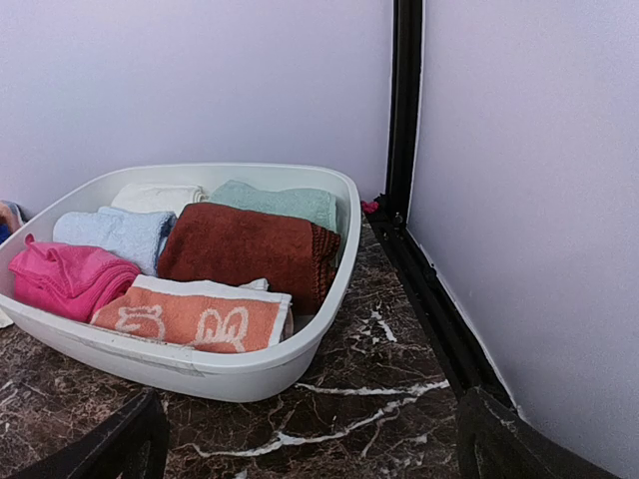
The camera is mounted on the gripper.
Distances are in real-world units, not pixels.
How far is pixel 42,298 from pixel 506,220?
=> 42.0 cm
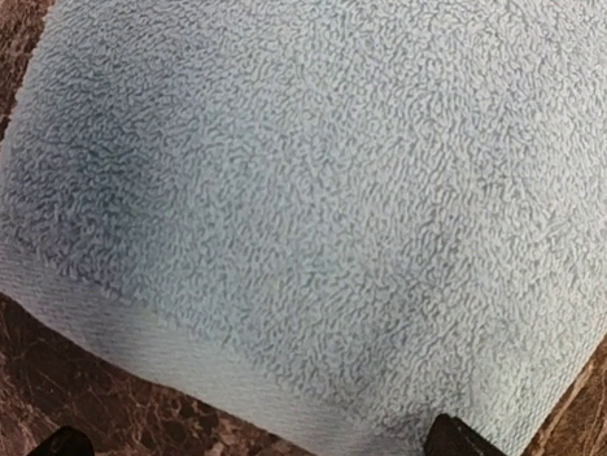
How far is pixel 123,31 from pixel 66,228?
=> 5.1 cm
